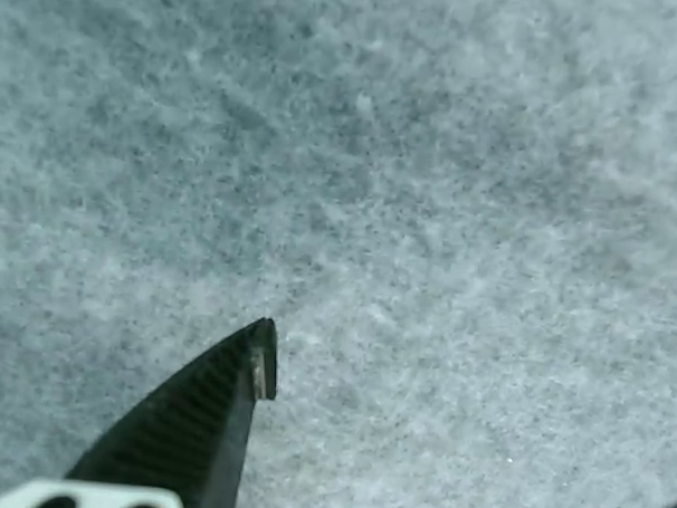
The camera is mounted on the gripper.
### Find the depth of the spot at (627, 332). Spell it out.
fifteen centimetres

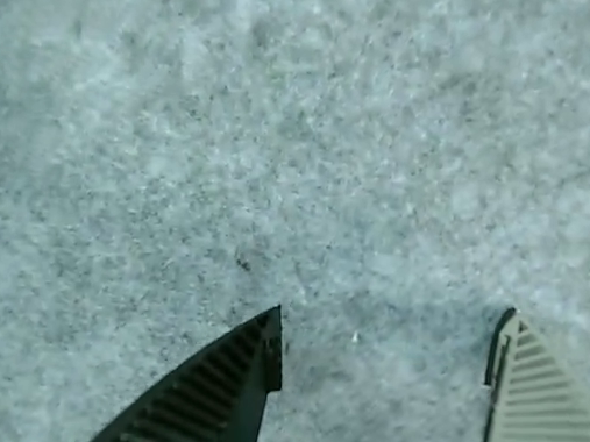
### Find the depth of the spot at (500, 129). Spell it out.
twelve centimetres

